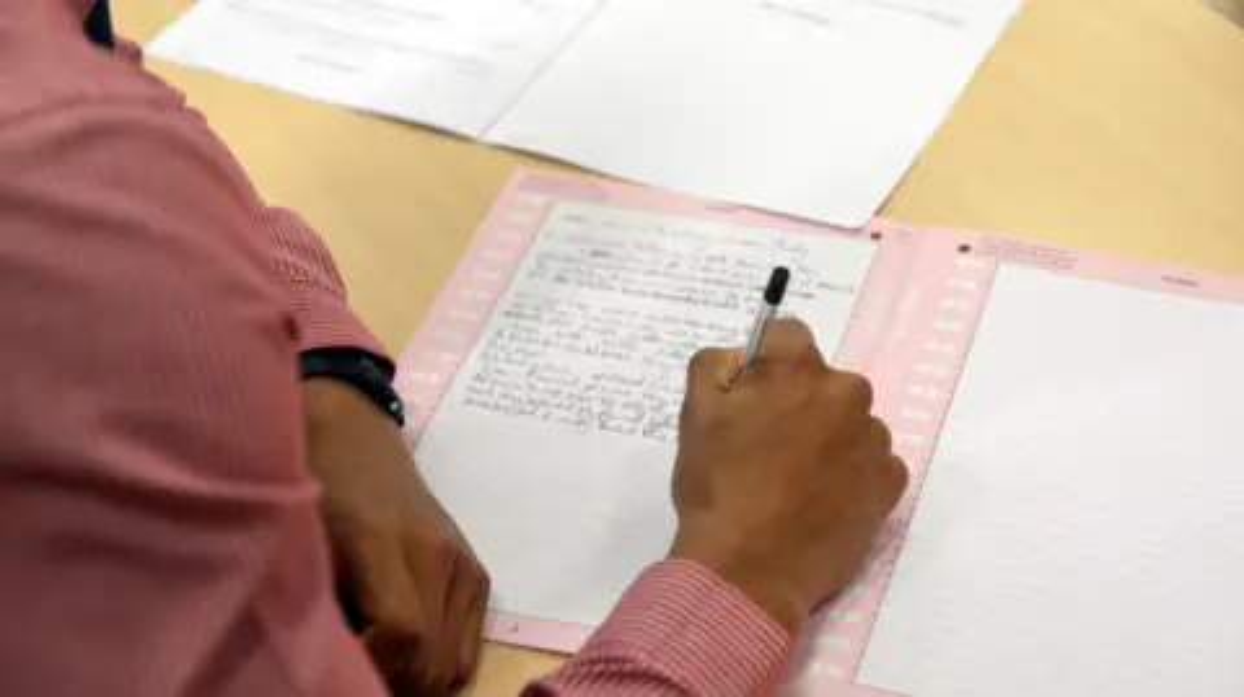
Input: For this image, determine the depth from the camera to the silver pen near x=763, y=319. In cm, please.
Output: Close to 136.6 cm.
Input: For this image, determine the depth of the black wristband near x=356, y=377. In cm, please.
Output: Close to 142.6 cm.
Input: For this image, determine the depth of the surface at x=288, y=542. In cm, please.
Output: Close to 108.4 cm.
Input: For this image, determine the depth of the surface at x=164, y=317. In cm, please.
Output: Close to 104.7 cm.
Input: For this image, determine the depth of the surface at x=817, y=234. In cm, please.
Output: Close to 152.4 cm.
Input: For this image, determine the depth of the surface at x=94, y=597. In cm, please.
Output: Close to 104.4 cm.
